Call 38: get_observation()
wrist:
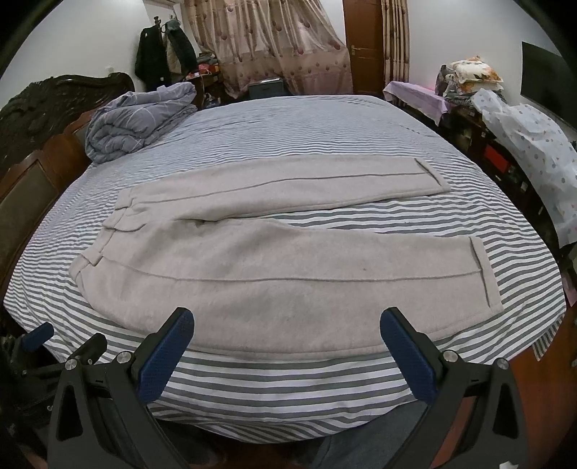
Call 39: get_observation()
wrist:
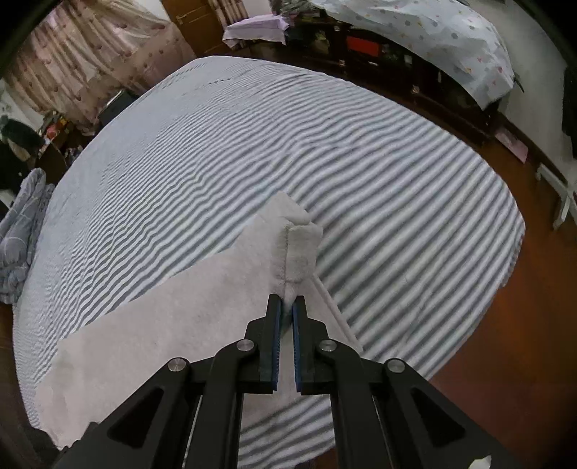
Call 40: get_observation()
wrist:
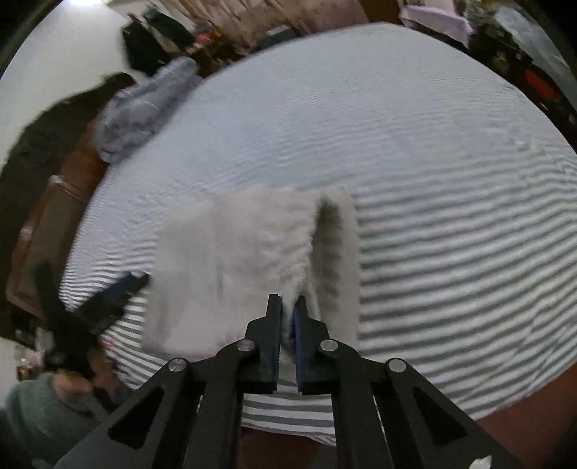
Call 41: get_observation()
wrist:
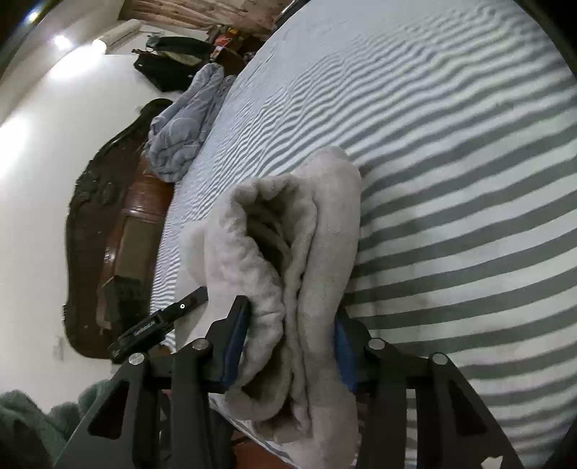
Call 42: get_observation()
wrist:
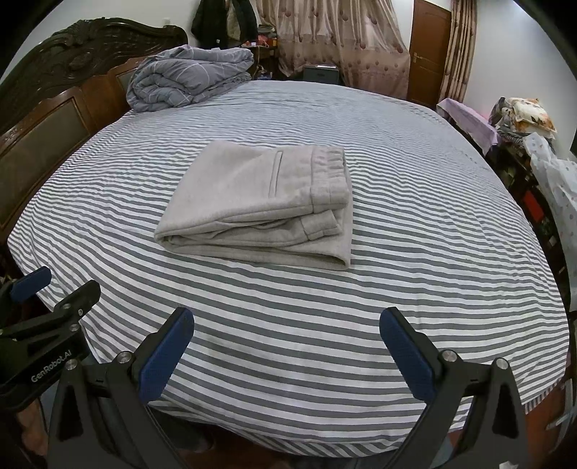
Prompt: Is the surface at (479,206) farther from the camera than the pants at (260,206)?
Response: yep

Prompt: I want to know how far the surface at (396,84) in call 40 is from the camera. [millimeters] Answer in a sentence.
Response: The camera is separated from the surface at (396,84) in call 40 by 367 mm.

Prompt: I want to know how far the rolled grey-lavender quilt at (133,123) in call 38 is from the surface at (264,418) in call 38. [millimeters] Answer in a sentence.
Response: Measured point to point, the rolled grey-lavender quilt at (133,123) in call 38 and the surface at (264,418) in call 38 are 1191 mm apart.

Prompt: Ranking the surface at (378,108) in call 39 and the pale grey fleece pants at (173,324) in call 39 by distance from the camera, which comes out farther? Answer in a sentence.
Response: Between the surface at (378,108) in call 39 and the pale grey fleece pants at (173,324) in call 39, the greater distance from the camera belongs to the surface at (378,108) in call 39.

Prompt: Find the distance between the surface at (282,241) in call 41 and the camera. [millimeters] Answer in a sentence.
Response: Relative to the camera, the surface at (282,241) in call 41 sits at a depth of 132 mm.

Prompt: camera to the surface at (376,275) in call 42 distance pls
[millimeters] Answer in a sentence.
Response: From where the picture was taken, the surface at (376,275) in call 42 is about 286 mm away.

